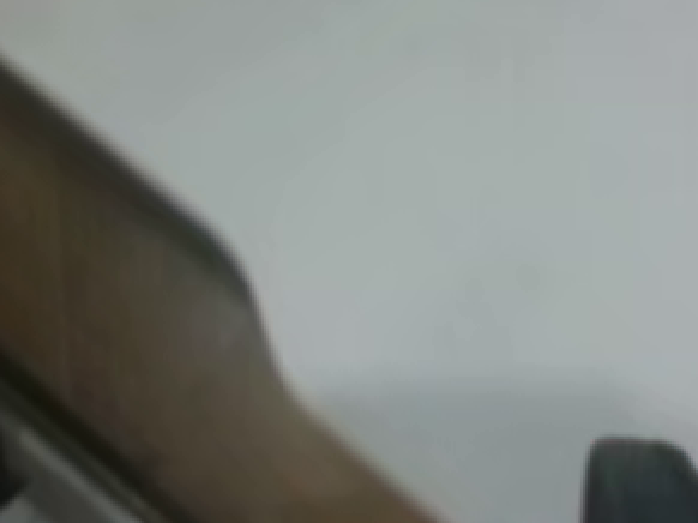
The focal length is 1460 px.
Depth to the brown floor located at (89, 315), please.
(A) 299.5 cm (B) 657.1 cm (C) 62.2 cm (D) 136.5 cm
(D) 136.5 cm
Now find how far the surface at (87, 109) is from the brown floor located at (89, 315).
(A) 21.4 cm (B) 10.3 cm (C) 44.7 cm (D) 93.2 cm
(D) 93.2 cm
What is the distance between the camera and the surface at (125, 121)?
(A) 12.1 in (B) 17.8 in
(B) 17.8 in
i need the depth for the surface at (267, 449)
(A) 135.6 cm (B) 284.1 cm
(A) 135.6 cm
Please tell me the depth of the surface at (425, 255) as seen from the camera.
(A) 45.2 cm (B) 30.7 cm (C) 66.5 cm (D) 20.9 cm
(A) 45.2 cm
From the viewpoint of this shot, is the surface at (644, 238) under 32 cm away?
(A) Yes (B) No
(B) No
